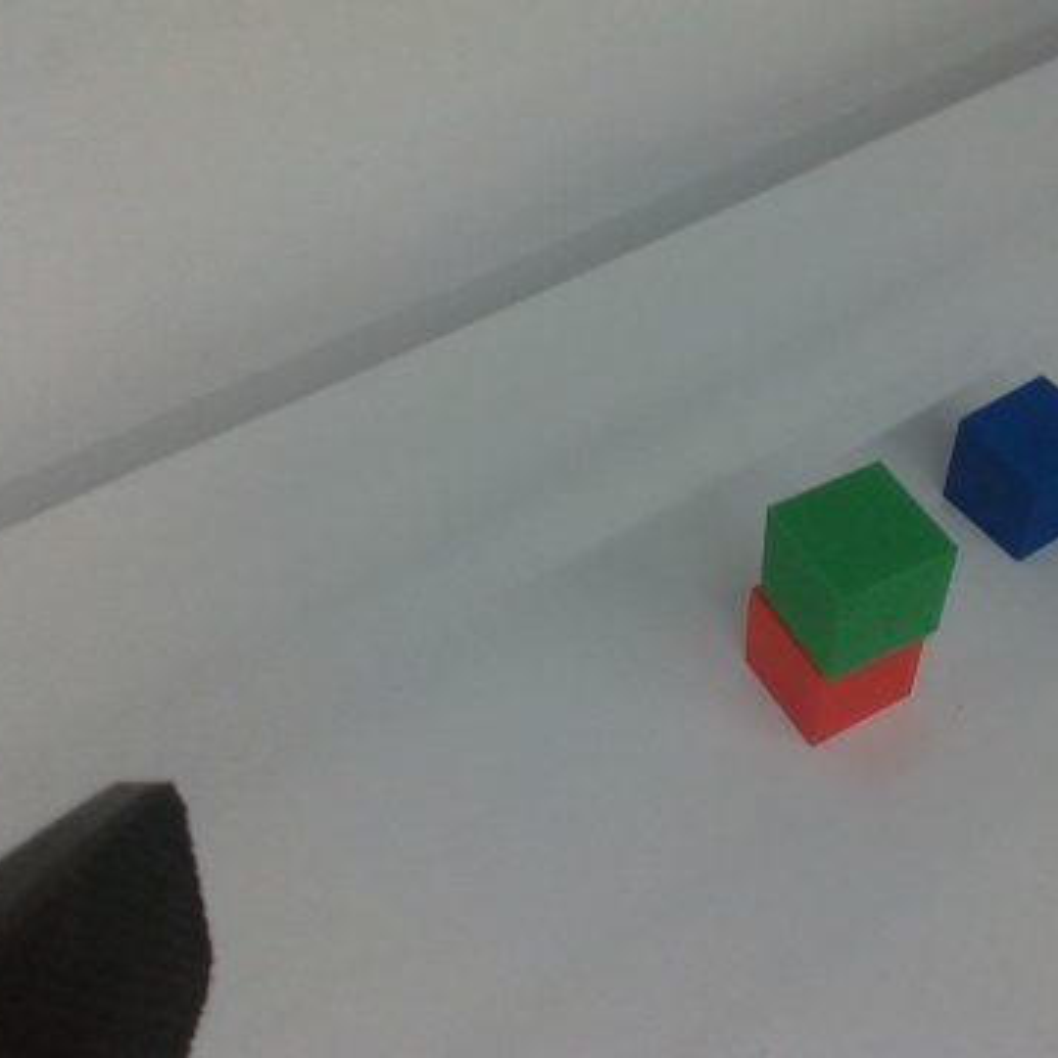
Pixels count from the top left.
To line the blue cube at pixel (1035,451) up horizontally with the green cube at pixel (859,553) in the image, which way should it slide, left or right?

left

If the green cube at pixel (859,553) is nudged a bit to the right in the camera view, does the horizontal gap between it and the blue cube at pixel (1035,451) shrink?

yes

